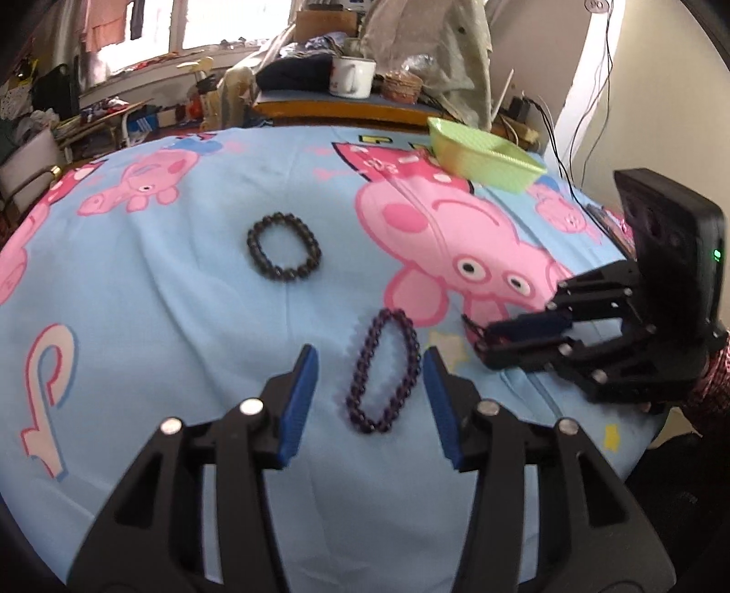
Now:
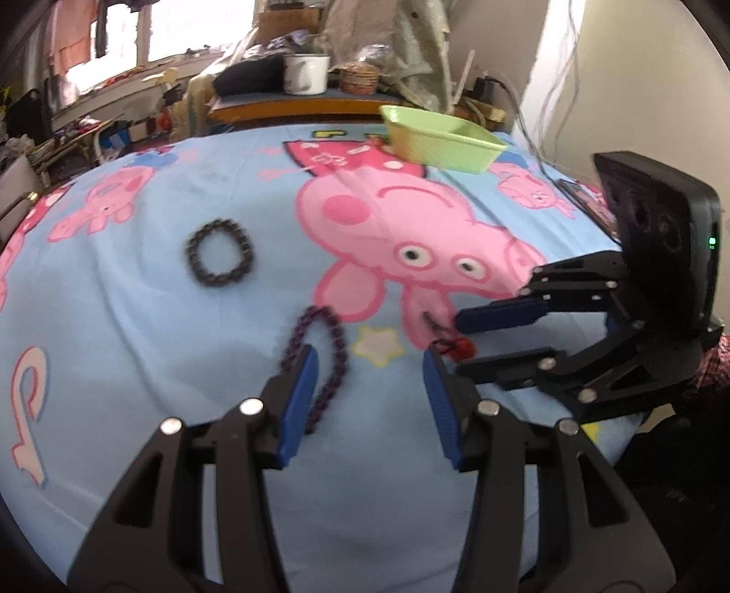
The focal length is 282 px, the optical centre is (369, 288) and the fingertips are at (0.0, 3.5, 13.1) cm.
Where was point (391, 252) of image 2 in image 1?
[450, 264]
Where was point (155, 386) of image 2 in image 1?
[212, 377]
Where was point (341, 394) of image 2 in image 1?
[414, 394]
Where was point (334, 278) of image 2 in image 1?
[401, 284]
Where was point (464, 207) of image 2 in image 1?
[509, 226]
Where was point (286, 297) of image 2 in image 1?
[357, 298]
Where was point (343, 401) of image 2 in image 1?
[416, 401]
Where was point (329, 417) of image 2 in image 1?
[403, 416]
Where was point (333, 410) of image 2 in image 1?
[407, 410]
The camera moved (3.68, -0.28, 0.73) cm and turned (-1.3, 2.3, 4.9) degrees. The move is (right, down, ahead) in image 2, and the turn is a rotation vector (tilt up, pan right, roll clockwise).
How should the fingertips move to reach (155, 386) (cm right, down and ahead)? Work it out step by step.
In image 1: (212, 377)
Lens distortion: too large to triangulate
Estimated depth ≈ 11.3 cm
Right of the camera ≈ -11.7 cm
Down from the camera ≈ 5.3 cm
Offset = (right, down, depth) - fingertips = (-11.7, 5.3, 11.3) - (0.0, 3.5, 13.1) = (-11.7, 1.8, -1.8) cm
Would the fingertips close on that exact spot? no
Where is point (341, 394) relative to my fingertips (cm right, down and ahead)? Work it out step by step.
In image 1: (414, 394)
Lens distortion: small
Without the rotation = (414, 394) rotated by (1.3, -2.3, -4.9) degrees = (411, 382)
Parallax in x = 411 - 341 = 70 px
Pixels from centre = 411 - 369 = 42 px
Depth = (focal length * move right - pixels from centre * move ahead) / parallax = (282 * 3.68 - 42 * 0.73) / 70 = (1037.76 - 30.66) / 70 = 1007.1 / 70 = 14.4 cm
Right of the camera ≈ -1.5 cm
Down from the camera ≈ 5.7 cm
Offset = (right, down, depth) - fingertips = (-1.5, 5.7, 14.4) - (0.0, 3.5, 13.1) = (-1.5, 2.2, 1.3) cm
Would the fingertips close on that exact spot? no
